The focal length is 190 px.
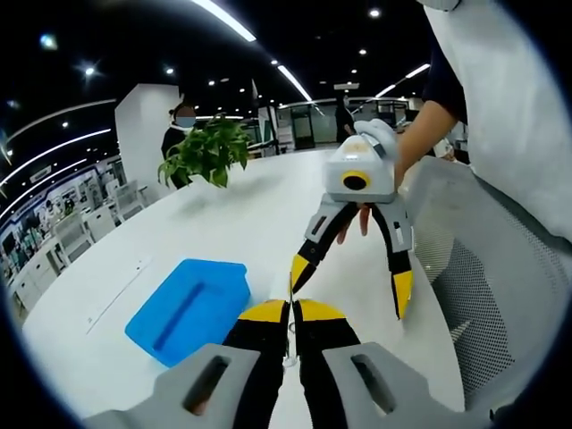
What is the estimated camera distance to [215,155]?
23.64 inches

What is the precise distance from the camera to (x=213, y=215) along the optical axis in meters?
0.574

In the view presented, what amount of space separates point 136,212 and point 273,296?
2.843 metres

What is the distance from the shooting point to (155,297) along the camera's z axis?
193 mm

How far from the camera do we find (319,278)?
0.269m

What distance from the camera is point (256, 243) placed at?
0.387 meters

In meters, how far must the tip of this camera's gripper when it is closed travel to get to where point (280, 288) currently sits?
0.156

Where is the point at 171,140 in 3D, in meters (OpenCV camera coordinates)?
(-0.984, -0.617, 1.249)

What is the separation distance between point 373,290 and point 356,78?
577.9 centimetres

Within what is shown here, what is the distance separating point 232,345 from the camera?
5.8cm

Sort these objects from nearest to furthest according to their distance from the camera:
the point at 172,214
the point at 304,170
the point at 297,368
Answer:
the point at 297,368
the point at 172,214
the point at 304,170

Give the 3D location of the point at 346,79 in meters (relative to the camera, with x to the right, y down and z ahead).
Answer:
(1.595, -3.841, 4.177)

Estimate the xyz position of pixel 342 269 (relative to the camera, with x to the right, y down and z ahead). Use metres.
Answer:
(0.082, 0.084, 0.277)

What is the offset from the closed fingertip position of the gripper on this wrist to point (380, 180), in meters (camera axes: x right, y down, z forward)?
(0.082, -0.091, 0.046)

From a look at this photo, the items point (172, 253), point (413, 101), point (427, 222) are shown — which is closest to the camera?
point (427, 222)

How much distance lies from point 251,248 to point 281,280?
11.8 centimetres

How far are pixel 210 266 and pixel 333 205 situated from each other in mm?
195

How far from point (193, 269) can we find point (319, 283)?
0.651 ft

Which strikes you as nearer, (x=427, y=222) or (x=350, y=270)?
(x=350, y=270)

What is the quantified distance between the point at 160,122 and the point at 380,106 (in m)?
5.996

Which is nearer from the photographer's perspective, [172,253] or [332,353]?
[332,353]

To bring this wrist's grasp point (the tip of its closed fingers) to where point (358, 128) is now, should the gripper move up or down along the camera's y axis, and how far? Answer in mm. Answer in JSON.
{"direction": "up", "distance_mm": 150}

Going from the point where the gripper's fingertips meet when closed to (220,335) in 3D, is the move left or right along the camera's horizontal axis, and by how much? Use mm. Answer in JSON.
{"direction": "left", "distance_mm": 89}

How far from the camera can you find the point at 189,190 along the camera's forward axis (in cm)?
103.9

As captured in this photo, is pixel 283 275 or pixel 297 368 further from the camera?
pixel 283 275

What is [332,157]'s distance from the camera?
171 millimetres

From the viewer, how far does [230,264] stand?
245mm
